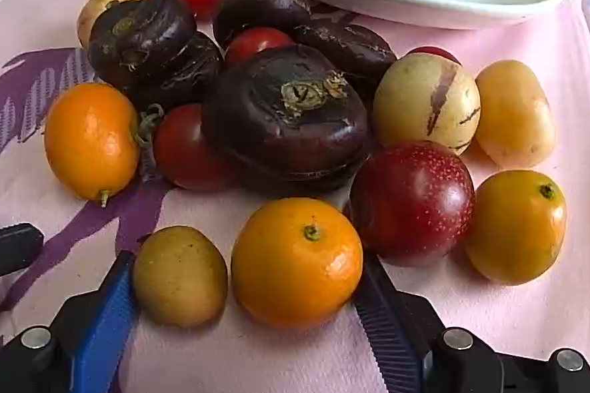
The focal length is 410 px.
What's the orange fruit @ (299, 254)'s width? 3.3cm.
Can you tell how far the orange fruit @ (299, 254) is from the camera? 9.4cm.
